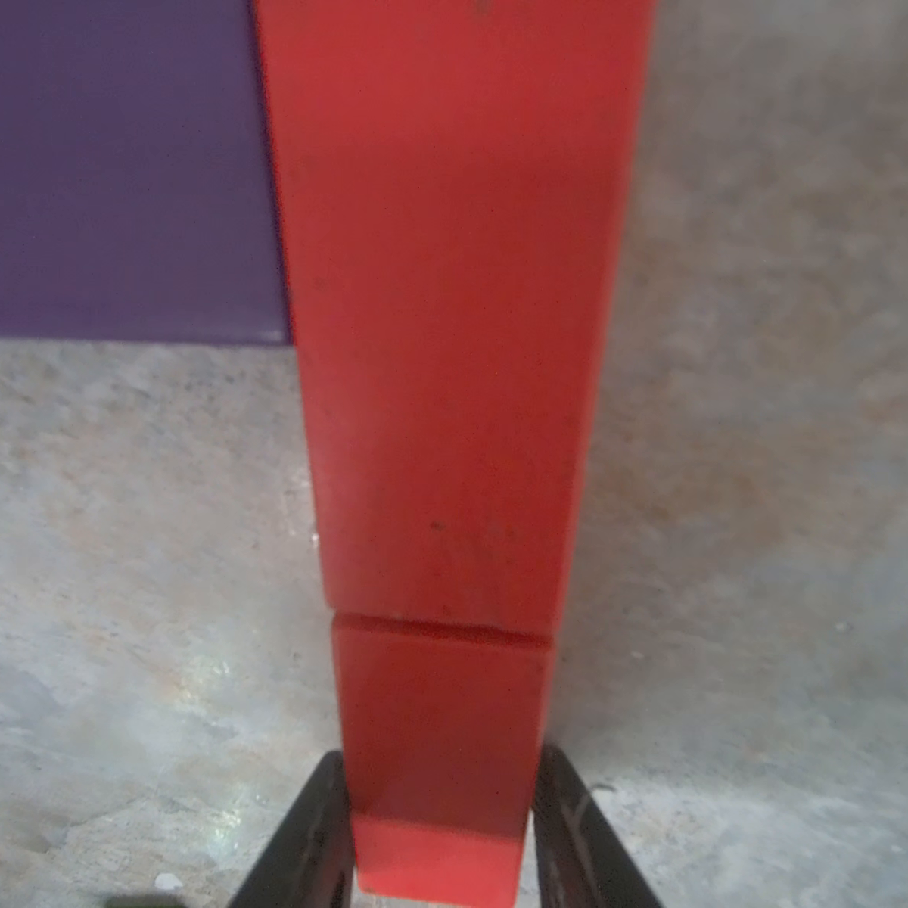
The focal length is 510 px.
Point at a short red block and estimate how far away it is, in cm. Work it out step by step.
Pixel: (438, 708)
Edge pixels: (345, 753), (533, 781)
Apparent size = sqrt((533 - 345)^2 + (781 - 753)^2) = 190 px
Physical size: about 2.9 cm
Depth = focal length * physical size / apparent size = 510 * 2.9 / 190 = 7.8 cm
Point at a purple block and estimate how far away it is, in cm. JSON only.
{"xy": [4, 157], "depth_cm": 4.7}
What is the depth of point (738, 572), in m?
0.07
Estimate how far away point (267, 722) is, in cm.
10.3
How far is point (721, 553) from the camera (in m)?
0.07
